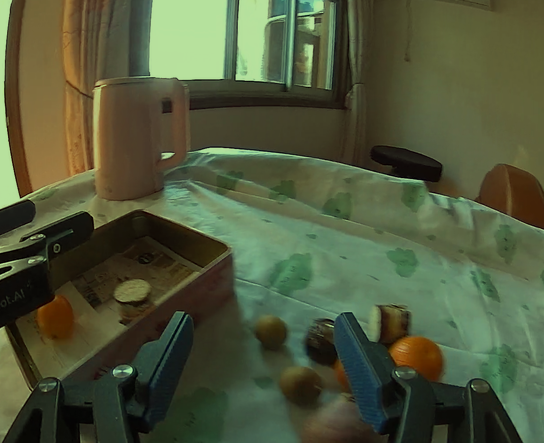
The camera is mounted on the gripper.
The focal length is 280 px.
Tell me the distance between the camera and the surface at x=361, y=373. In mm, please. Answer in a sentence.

The camera sees the surface at x=361, y=373 at a depth of 76 mm.

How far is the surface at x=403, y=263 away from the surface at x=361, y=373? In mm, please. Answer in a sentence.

A string stretched from the surface at x=403, y=263 to the surface at x=361, y=373 would measure 268 mm.

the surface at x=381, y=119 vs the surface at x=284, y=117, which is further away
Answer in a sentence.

Seen from the camera, of the surface at x=381, y=119 and the surface at x=284, y=117 the further one is the surface at x=381, y=119.

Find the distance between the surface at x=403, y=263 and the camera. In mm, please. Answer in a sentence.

The surface at x=403, y=263 has a depth from the camera of 309 mm.

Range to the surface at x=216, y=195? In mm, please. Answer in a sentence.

Looking through the camera, the surface at x=216, y=195 is about 440 mm away.

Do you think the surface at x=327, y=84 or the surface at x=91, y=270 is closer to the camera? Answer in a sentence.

Measured from the camera, the closer of the surface at x=327, y=84 and the surface at x=91, y=270 is the surface at x=91, y=270.

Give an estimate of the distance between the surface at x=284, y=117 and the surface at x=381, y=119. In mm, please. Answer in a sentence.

In the real scene, the surface at x=284, y=117 and the surface at x=381, y=119 are separated by 1097 mm, point to point.

